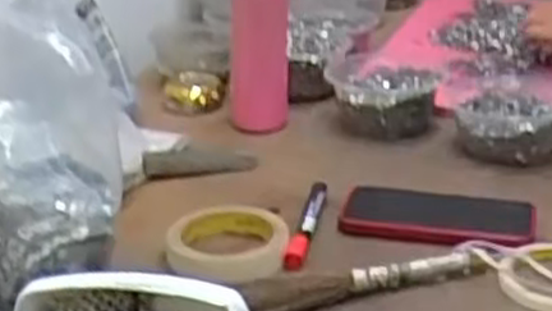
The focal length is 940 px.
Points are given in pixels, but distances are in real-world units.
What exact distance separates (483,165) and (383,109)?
13.4 centimetres

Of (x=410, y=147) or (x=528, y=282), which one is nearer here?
(x=528, y=282)

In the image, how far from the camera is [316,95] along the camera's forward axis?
110.8cm

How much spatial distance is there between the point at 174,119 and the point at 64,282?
54.2 cm

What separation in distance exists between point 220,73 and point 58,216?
0.55 meters

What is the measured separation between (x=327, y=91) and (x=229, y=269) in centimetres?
42.1

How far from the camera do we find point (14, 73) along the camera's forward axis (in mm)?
854

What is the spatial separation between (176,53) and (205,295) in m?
0.71

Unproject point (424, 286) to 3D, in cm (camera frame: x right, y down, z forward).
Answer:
(11.5, 10.1, 72.1)

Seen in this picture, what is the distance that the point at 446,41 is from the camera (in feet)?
4.40

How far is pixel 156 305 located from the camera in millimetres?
568

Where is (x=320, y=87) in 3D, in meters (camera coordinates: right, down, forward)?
(0.052, -0.080, 1.100)

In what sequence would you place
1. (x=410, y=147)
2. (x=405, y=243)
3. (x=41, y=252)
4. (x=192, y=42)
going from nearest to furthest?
(x=41, y=252), (x=405, y=243), (x=410, y=147), (x=192, y=42)

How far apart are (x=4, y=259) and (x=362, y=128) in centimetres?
50.3

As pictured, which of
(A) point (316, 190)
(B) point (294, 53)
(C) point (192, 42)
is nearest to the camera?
(A) point (316, 190)

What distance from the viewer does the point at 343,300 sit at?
704 mm

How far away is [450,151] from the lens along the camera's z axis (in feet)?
3.17

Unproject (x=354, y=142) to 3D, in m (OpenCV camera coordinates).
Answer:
(0.085, -0.014, 1.010)

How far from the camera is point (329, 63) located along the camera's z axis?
110.3cm

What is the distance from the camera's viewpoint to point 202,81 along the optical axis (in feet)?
3.65

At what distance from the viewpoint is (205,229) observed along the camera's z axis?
0.80 meters

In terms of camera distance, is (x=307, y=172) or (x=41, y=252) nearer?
(x=41, y=252)

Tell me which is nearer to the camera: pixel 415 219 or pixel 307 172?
pixel 415 219
